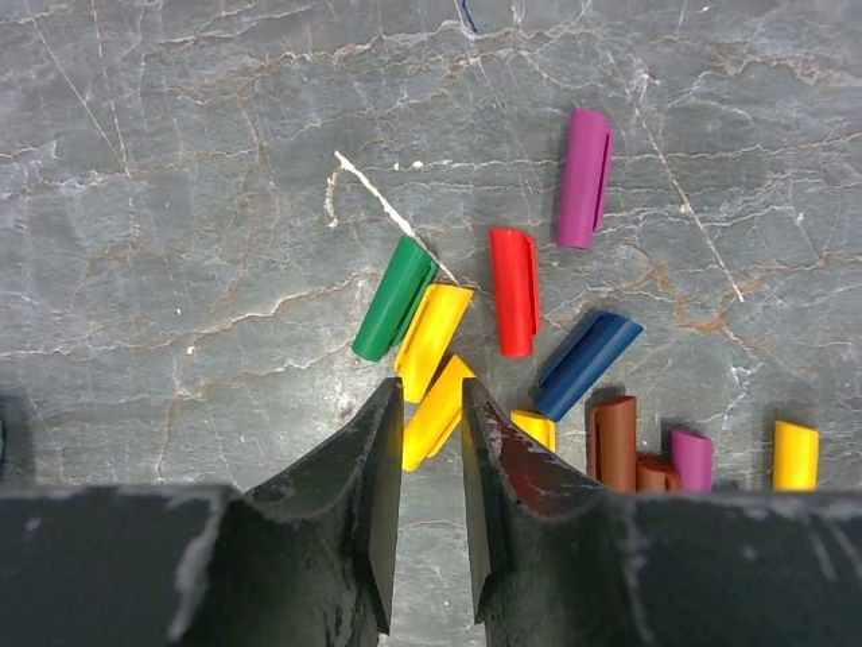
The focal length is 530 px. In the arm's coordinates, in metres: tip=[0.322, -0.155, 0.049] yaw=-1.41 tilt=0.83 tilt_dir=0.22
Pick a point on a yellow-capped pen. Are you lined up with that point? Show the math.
Yellow-capped pen: at (435, 421)
Where the gripper would land if lowered vertically: (435, 378)
Gap right in the image ≈ 0.000 m
Gap up in the image ≈ -0.015 m
Image right, in the arm's axes = (cos(yaw), sin(yaw)) = (cos(-1.41), sin(-1.41)) = (0.160, -0.987)
Image up, in the arm's axes = (-sin(yaw), cos(yaw)) = (0.987, 0.160)
Move = gap right × image right + gap up × image up = 0.000 × (0.160, -0.987) + (-0.015) × (0.987, 0.160) = (-0.015, -0.002) m
New position = tip + move = (0.322, -0.155) + (-0.015, -0.002) = (0.307, -0.157) m
Length of the move = √((-0.015)² + (-0.002)²) = 0.015 m
Lined up (within 0.02 m)? 0.015 < 0.02, so yes
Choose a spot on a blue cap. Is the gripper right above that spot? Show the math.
Blue cap: at (587, 353)
Where the gripper would land if lowered vertically: (435, 378)
Gap right in the image ≈ 0.048 m
Gap up in the image ≈ 0.008 m
Image right, in the arm's axes = (cos(yaw), sin(yaw)) = (cos(-1.41), sin(-1.41)) = (0.160, -0.987)
Image up, in the arm's axes = (-sin(yaw), cos(yaw)) = (0.987, 0.160)
Move = gap right × image right + gap up × image up = 0.048 × (0.160, -0.987) + 0.008 × (0.987, 0.160) = (0.016, -0.046) m
New position = tip + move = (0.322, -0.155) + (0.016, -0.046) = (0.338, -0.201) m
Length of the move = √(0.016² + (-0.046)²) = 0.049 m
Lined up (within 0.02 m)? 0.049 ≥ 0.02, so no
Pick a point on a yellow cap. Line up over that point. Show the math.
Yellow cap: at (798, 444)
Where the gripper would land if lowered vertically: (435, 378)
Gap right in the image ≈ 0.115 m
Gap up in the image ≈ -0.021 m
Image right, in the arm's axes = (cos(yaw), sin(yaw)) = (cos(-1.41), sin(-1.41)) = (0.160, -0.987)
Image up, in the arm's axes = (-sin(yaw), cos(yaw)) = (0.987, 0.160)
Move = gap right × image right + gap up × image up = 0.115 × (0.160, -0.987) + (-0.021) × (0.987, 0.160) = (-0.002, -0.117) m
New position = tip + move = (0.322, -0.155) + (-0.002, -0.117) = (0.320, -0.272) m
Length of the move = √((-0.002)² + (-0.117)²) = 0.117 m
Lined up before moving (within 0.02 m)? 0.117 ≥ 0.02, so no
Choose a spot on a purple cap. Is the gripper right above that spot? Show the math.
Purple cap: at (590, 138)
Where the gripper would land if lowered vertically: (435, 378)
Gap right in the image ≈ 0.048 m
Gap up in the image ≈ 0.075 m
Image right, in the arm's axes = (cos(yaw), sin(yaw)) = (cos(-1.41), sin(-1.41)) = (0.160, -0.987)
Image up, in the arm's axes = (-sin(yaw), cos(yaw)) = (0.987, 0.160)
Move = gap right × image right + gap up × image up = 0.048 × (0.160, -0.987) + 0.075 × (0.987, 0.160) = (0.082, -0.035) m
New position = tip + move = (0.322, -0.155) + (0.082, -0.035) = (0.404, -0.190) m
Length of the move = √(0.082² + (-0.035)²) = 0.089 m
Lined up (within 0.02 m)? 0.089 ≥ 0.02, so no
